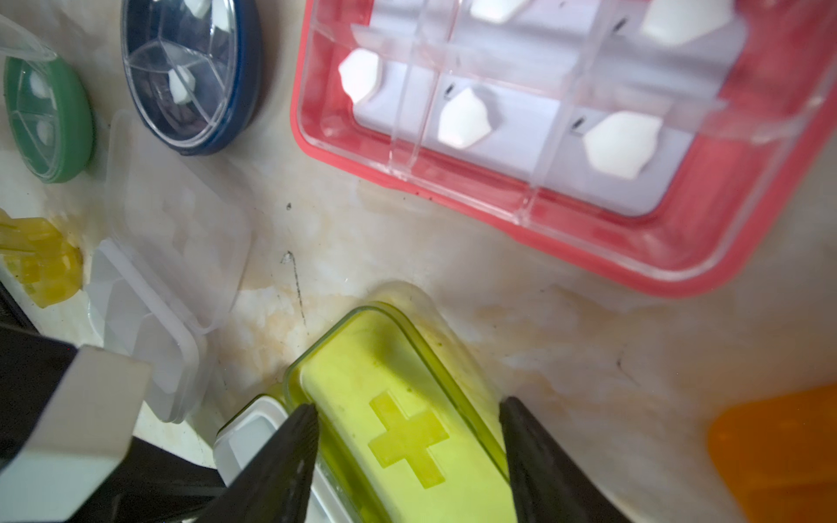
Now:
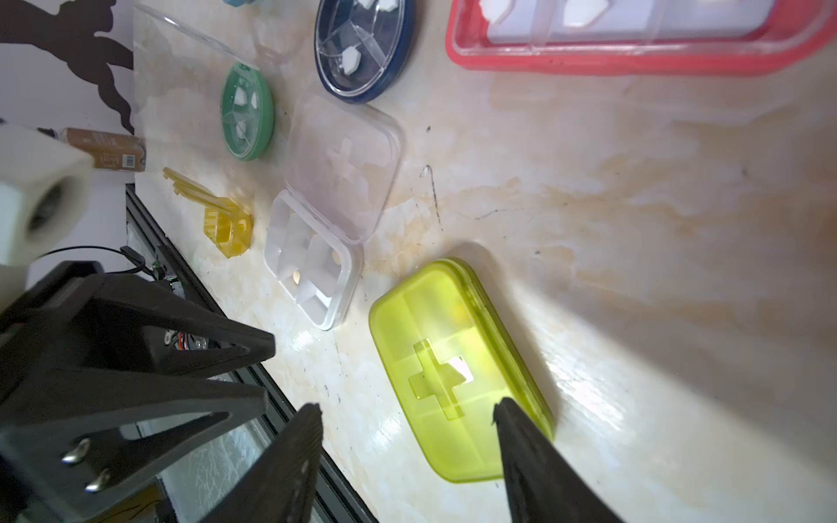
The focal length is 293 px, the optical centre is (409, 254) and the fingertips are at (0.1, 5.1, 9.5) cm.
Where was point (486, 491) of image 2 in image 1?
out of view
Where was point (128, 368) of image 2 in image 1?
out of view
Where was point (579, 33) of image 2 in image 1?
[457, 150]
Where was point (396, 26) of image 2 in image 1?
[228, 65]
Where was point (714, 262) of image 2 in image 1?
[582, 449]
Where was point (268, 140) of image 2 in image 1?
[88, 157]
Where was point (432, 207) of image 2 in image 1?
[296, 303]
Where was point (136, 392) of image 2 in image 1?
out of view
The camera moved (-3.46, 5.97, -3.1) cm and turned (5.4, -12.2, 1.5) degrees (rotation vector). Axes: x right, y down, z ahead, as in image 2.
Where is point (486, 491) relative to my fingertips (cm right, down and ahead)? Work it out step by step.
Match in image 1: out of view, so can't triangulate
Depth ≈ 16.7 cm
Right of the camera ≈ 4.4 cm
Down from the camera ≈ 12.6 cm
Offset = (right, down, depth) - fingertips = (4.4, 12.6, 16.7) - (0.1, 5.1, 9.5) = (4.3, 7.5, 7.2) cm
Between the fingers? no
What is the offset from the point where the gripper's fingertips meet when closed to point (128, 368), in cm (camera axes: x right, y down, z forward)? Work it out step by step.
Match in image 1: out of view, so can't triangulate
Depth ≈ 15.4 cm
Right of the camera ≈ -14.8 cm
Down from the camera ≈ 5.6 cm
Offset = (right, down, depth) - fingertips = (-14.8, 5.6, 15.4) - (0.1, 5.1, 9.5) = (-14.9, 0.5, 5.9) cm
Between the fingers? no
